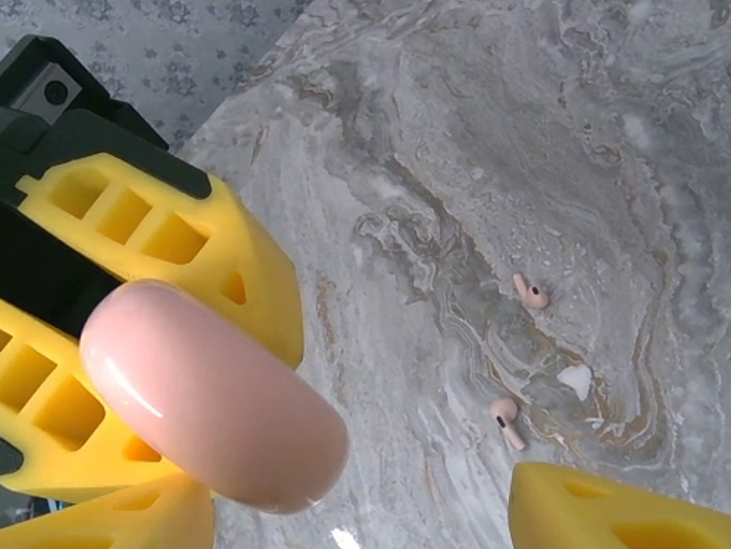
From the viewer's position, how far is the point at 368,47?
0.584m

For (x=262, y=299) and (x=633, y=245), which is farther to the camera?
(x=633, y=245)

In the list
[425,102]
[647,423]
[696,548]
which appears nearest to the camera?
[696,548]

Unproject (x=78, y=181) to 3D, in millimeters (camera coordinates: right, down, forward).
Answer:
(-61, -20, 120)

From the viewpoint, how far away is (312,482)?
0.284ft

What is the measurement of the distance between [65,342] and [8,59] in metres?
0.085

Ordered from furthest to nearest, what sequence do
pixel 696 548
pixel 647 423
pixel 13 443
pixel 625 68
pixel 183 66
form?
pixel 183 66 → pixel 625 68 → pixel 647 423 → pixel 13 443 → pixel 696 548

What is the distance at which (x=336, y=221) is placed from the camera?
505mm

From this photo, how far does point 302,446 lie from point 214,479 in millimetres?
13

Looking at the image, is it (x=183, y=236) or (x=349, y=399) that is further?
(x=349, y=399)

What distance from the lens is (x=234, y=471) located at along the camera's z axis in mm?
80

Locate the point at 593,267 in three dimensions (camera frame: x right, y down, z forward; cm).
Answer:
(14.7, -0.5, 37.3)

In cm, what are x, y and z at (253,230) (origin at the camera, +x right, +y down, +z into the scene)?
(-2.3, -0.9, 11.6)

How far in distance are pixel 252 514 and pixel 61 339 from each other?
1.181 feet

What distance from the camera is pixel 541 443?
0.343m

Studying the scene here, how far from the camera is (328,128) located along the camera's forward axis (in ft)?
1.851

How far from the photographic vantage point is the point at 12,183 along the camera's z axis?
11.8 centimetres

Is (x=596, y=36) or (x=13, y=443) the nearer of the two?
(x=13, y=443)

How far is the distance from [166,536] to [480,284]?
1.156 ft

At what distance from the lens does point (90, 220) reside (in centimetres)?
11.5

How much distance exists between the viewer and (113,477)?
0.094 meters
